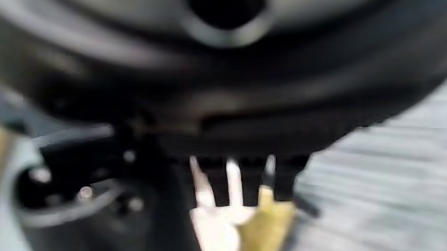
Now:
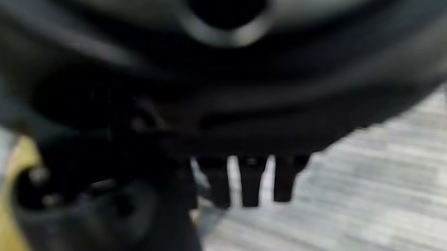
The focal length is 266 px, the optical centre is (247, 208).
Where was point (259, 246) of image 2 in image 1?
out of view
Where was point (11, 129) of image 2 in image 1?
on the gripper
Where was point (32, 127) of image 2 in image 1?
on the gripper
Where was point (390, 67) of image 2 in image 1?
on the gripper
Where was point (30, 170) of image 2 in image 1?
on the gripper
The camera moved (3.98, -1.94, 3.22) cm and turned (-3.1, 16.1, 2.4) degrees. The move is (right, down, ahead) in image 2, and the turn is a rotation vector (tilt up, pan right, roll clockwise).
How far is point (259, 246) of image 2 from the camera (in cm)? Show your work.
Same point in image 1: out of view, so can't triangulate
Depth: about 63.4 cm
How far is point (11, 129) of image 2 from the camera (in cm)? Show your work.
Same point in image 1: it moves with the camera, so can't triangulate
Depth: about 6.3 cm
